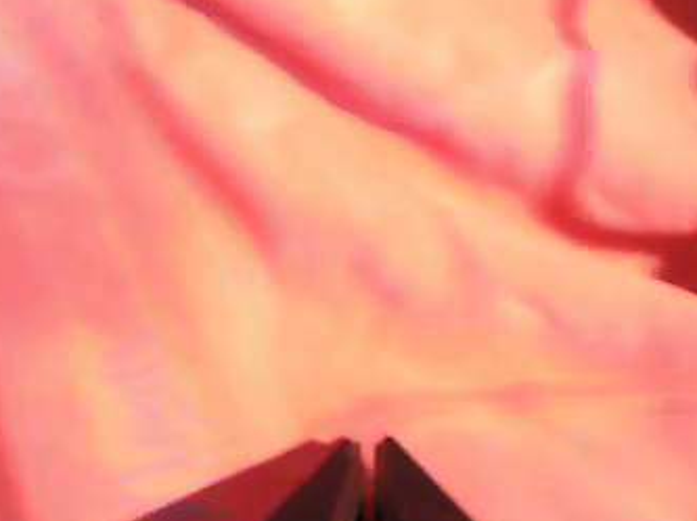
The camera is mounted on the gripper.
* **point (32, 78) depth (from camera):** 158 millimeters.
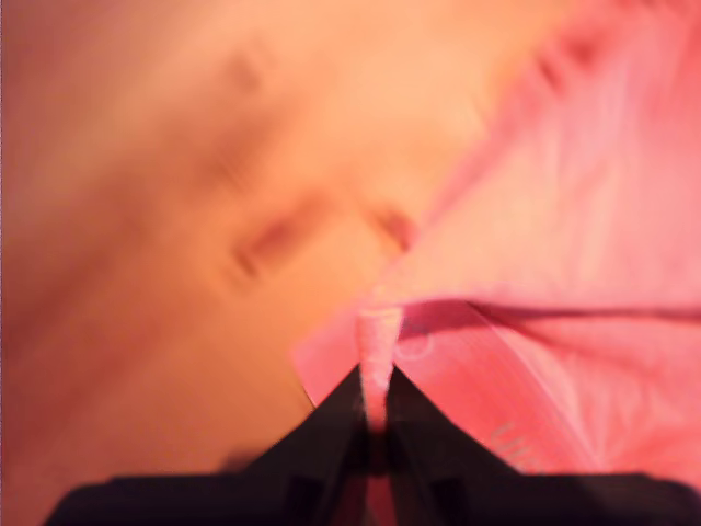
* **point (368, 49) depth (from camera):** 235 millimeters.
